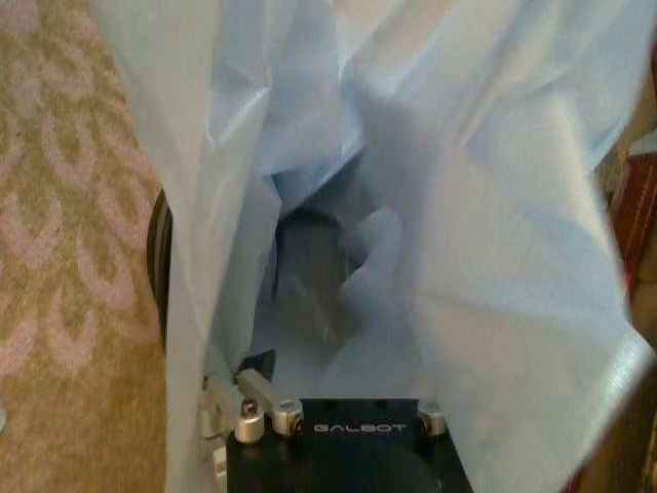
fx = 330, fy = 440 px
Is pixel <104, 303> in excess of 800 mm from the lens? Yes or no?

No.

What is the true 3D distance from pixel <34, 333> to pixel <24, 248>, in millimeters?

68 mm.

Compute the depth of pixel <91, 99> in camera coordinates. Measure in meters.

0.368 m.

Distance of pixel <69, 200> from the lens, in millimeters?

362 mm.

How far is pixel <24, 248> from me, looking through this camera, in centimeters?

34.5 cm.

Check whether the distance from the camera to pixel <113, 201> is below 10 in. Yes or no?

No.

